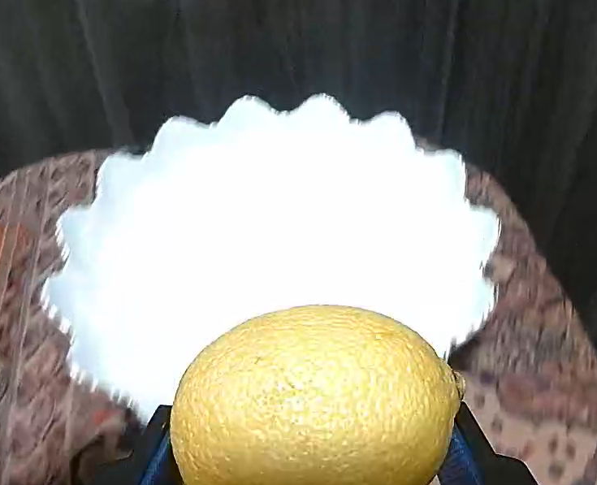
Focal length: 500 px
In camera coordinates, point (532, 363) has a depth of 12 in.
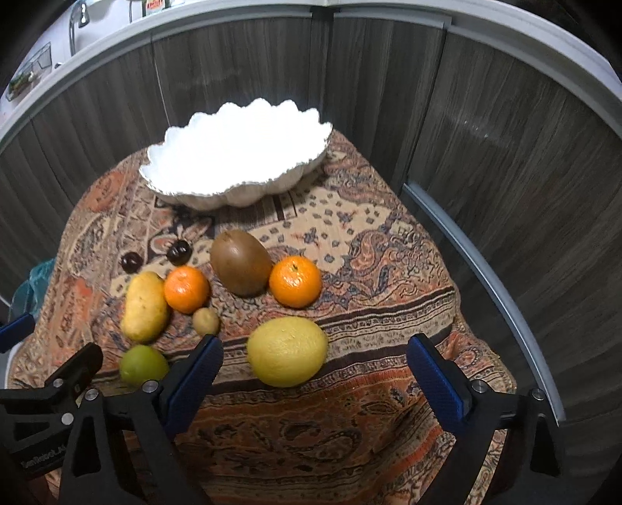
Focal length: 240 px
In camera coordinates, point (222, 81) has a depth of 17 in.
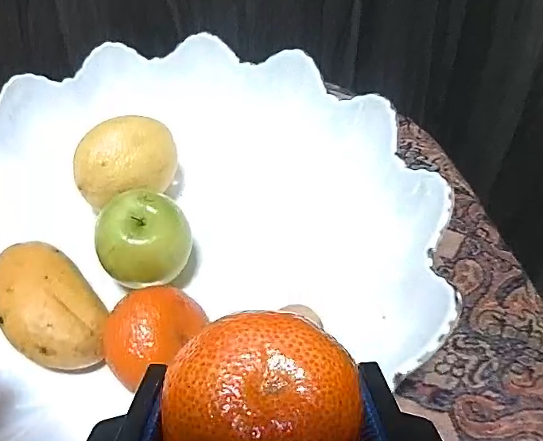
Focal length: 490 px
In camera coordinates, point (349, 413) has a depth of 4 in.
